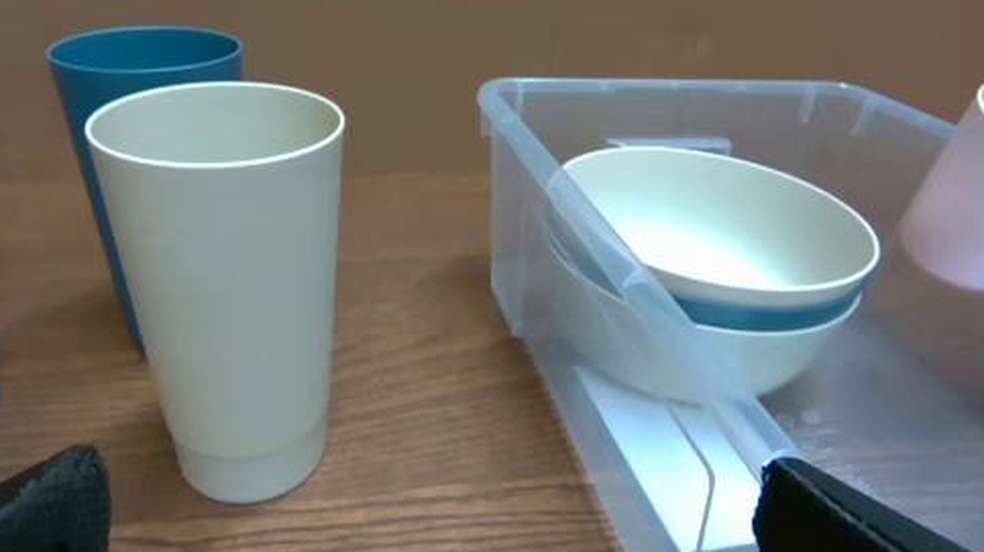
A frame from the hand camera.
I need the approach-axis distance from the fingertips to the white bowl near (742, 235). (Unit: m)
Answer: Around 0.306 m forward.
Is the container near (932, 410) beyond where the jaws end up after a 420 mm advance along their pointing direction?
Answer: No.
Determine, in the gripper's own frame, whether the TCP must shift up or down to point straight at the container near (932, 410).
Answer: Shift down.
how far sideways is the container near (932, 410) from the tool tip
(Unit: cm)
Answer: 27.6 cm right, more or less.
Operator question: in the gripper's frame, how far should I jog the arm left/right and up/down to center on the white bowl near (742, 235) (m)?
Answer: Go 0.191 m right and 0.104 m down.
